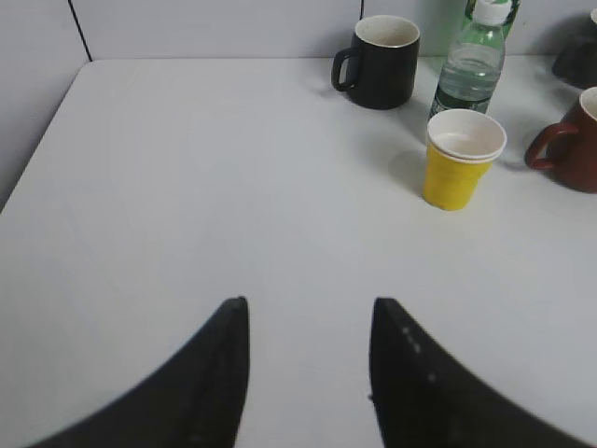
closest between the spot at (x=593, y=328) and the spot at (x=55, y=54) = the spot at (x=593, y=328)
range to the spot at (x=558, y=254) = 17 inches
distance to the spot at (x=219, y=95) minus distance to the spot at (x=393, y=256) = 7 inches
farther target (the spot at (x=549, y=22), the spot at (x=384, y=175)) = the spot at (x=549, y=22)
